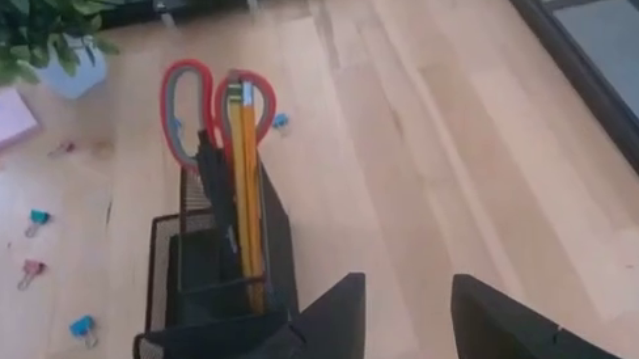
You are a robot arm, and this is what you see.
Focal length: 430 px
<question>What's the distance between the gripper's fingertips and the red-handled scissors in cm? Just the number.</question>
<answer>22.7</answer>
